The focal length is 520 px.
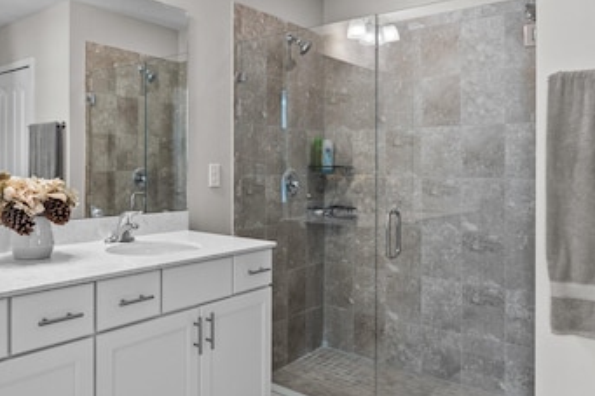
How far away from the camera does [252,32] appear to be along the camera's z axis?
9.80 feet

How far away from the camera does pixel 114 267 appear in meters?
1.60

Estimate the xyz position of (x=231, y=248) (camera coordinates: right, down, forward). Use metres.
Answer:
(-0.28, 0.20, 2.10)

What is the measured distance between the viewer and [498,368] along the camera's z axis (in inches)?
114

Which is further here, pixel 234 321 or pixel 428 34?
pixel 428 34

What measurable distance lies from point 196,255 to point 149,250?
43cm

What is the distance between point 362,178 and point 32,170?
187 cm

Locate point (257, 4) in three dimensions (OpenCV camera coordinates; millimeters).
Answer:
(-247, -1135, 3030)

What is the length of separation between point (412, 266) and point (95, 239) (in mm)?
1658

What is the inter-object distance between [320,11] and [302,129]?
1005mm

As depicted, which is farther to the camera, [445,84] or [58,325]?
[445,84]

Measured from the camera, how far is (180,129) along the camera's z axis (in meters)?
2.58

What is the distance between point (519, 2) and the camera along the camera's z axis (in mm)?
2609

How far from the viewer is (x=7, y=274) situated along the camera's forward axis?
1.45 meters

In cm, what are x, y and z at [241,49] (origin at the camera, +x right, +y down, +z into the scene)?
(-32, -83, 289)

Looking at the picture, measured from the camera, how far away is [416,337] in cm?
302

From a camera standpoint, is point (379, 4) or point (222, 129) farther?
point (379, 4)

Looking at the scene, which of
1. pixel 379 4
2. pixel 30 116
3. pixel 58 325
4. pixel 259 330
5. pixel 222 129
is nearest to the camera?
pixel 58 325

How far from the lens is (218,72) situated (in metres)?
2.76

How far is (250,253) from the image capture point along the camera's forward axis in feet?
7.24

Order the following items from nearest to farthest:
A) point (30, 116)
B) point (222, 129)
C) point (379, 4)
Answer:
point (30, 116), point (222, 129), point (379, 4)

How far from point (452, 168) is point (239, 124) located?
1134 mm

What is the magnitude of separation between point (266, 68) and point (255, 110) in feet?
0.87
